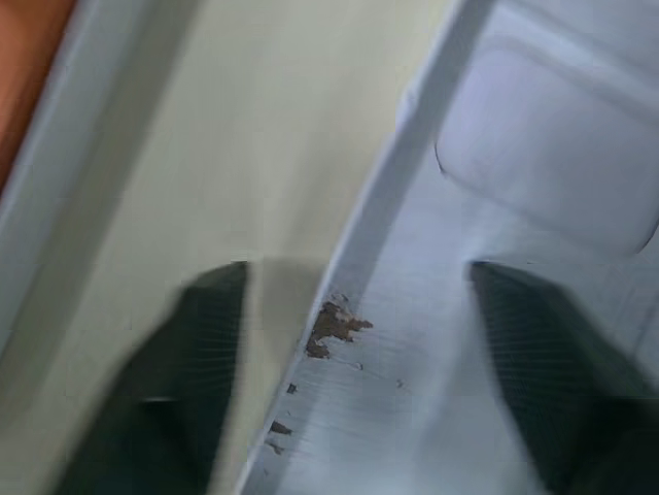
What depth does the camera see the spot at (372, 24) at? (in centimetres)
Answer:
Approximately 10.5 cm.
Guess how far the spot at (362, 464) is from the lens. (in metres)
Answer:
Approximately 0.108 m.
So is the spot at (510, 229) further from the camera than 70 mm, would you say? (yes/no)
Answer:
Yes.
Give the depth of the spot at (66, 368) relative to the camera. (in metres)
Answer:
Approximately 0.107 m.
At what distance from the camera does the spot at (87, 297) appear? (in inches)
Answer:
Approximately 4.2 in.
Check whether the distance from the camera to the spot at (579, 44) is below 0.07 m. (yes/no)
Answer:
No.
